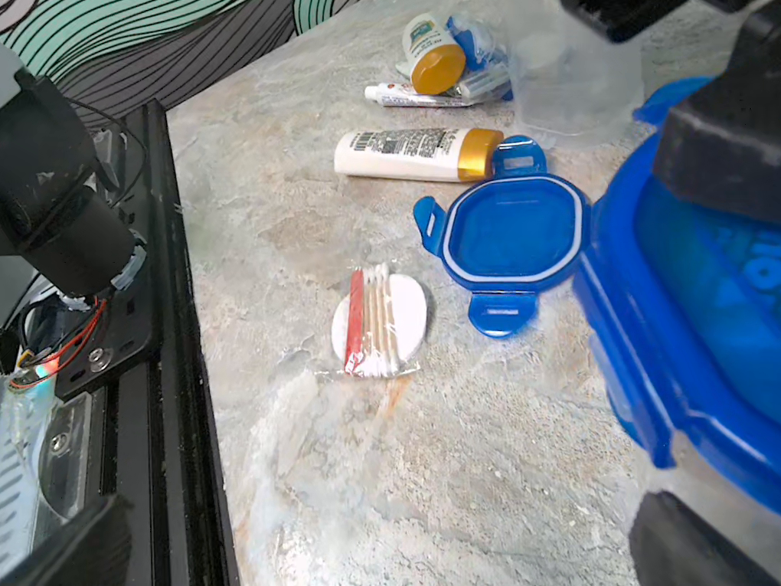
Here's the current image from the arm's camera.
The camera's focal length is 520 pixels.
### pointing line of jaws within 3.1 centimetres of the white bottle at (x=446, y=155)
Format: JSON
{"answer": false}

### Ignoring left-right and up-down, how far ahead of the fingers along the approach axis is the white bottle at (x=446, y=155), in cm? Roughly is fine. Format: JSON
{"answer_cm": 26}

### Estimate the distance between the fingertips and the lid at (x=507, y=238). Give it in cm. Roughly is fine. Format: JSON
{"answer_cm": 22}

